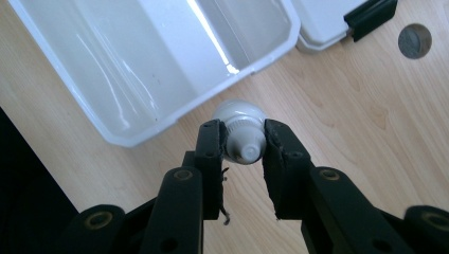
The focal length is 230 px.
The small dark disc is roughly 0.048 m across.
